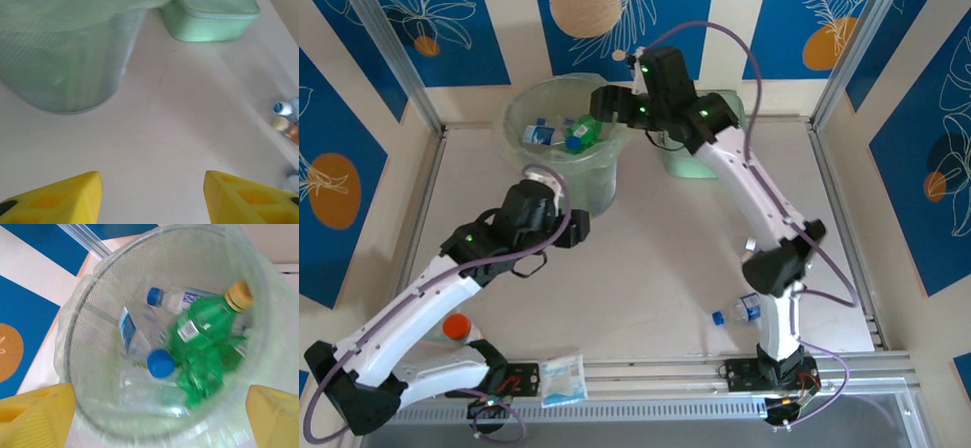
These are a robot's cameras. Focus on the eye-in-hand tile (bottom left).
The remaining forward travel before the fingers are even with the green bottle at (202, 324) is 15 centimetres.
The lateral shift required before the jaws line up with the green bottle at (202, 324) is 5 centimetres to the right.
